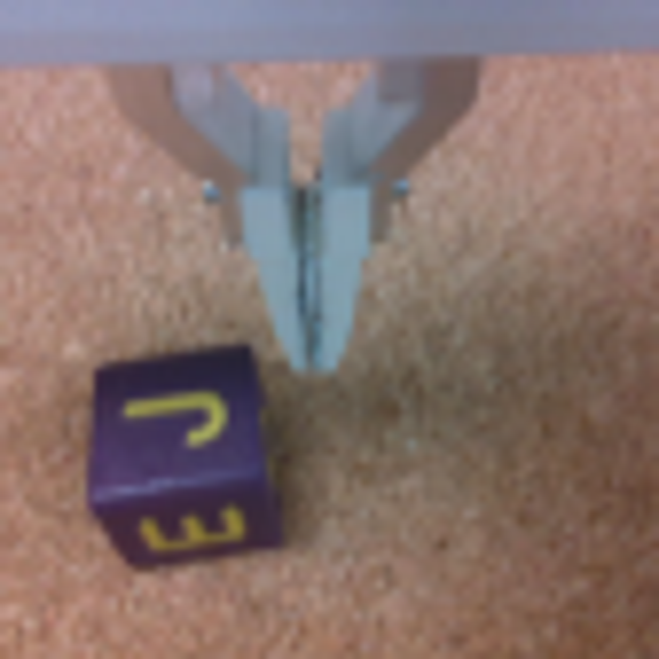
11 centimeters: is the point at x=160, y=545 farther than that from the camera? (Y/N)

Y

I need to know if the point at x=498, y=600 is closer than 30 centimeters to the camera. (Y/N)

Y

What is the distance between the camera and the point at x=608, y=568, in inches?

approximately 7.2 inches

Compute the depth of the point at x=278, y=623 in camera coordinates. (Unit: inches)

approximately 7.1 inches

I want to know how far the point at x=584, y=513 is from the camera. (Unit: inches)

approximately 7.5 inches

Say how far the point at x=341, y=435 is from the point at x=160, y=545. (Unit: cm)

approximately 5.2 centimeters

